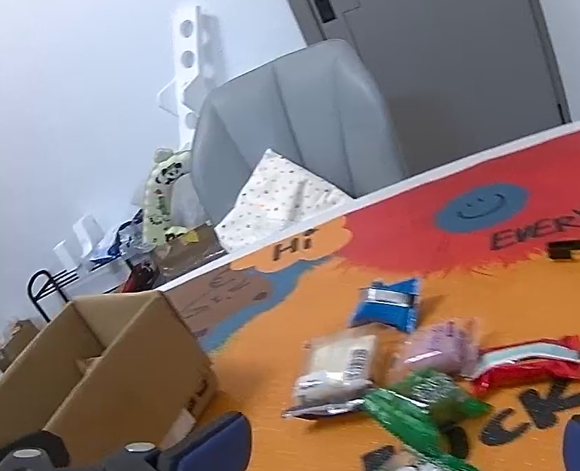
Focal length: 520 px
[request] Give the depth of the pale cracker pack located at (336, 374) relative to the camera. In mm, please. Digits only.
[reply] 333
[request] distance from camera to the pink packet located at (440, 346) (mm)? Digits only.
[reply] 315
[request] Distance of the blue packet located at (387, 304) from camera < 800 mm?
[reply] yes
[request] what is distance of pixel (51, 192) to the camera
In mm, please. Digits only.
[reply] 2322
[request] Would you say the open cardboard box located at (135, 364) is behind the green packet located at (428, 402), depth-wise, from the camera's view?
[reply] yes
